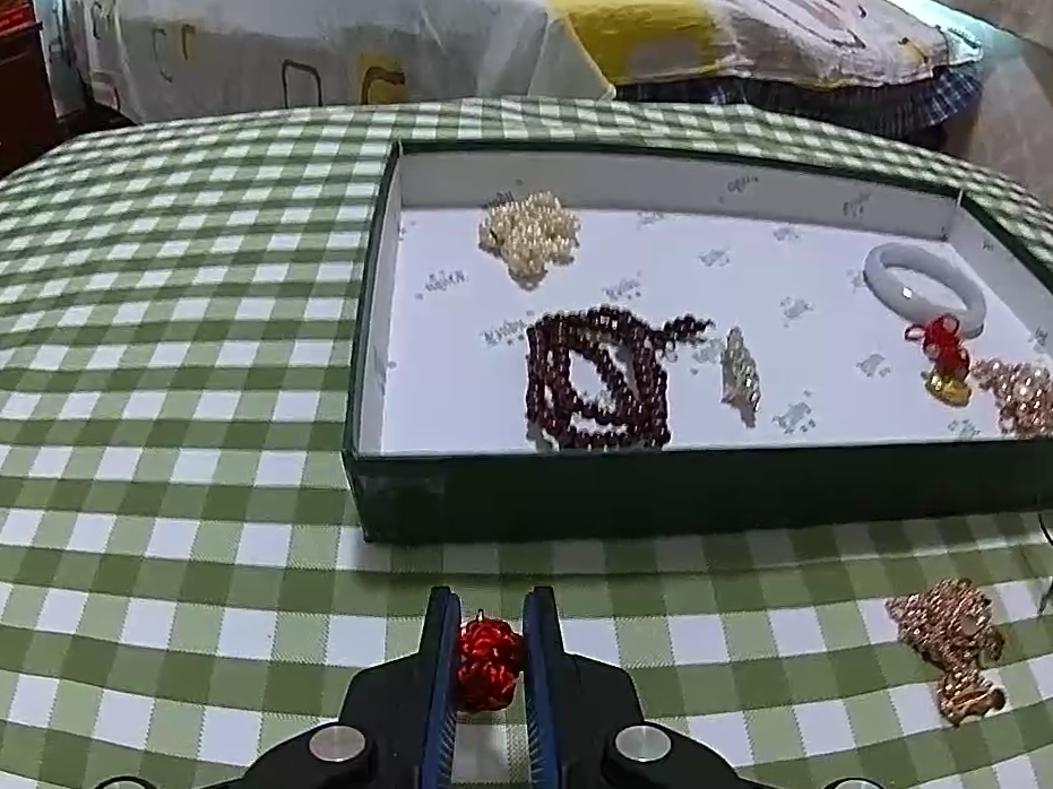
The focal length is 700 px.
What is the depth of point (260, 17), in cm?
77.5
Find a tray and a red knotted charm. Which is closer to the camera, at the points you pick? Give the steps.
Tray: at (759, 246), depth ≈ 31.5 cm
Red knotted charm: at (489, 665), depth ≈ 11.9 cm
Depths: 11.9 < 31.5
Closer to the camera: red knotted charm
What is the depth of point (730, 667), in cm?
16.2
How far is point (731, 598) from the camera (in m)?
0.177
